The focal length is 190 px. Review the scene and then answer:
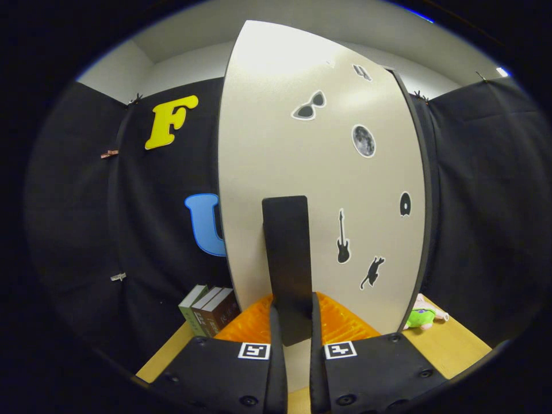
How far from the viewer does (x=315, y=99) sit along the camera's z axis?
0.494ft

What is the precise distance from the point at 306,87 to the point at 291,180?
11.2 cm

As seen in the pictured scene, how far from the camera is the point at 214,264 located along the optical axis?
0.658 meters

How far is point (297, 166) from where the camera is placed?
0.470 ft

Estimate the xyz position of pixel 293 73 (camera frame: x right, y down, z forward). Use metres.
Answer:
(0.011, -0.152, 0.140)

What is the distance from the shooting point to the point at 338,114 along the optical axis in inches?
6.07

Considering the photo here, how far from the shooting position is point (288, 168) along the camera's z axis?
14.1 centimetres

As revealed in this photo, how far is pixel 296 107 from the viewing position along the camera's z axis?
145 mm

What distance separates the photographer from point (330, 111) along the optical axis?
152mm

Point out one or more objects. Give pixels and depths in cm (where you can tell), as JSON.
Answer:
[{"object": "dark strip", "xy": [430, 190]}, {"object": "cabinet door", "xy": [328, 173], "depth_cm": 15.0}, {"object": "wooden table", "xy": [457, 345]}]

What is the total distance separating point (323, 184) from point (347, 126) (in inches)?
2.91

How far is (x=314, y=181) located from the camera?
147 millimetres

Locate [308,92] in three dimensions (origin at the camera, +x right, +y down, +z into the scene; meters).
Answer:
(0.027, -0.128, 0.148)

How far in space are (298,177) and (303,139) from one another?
0.125ft
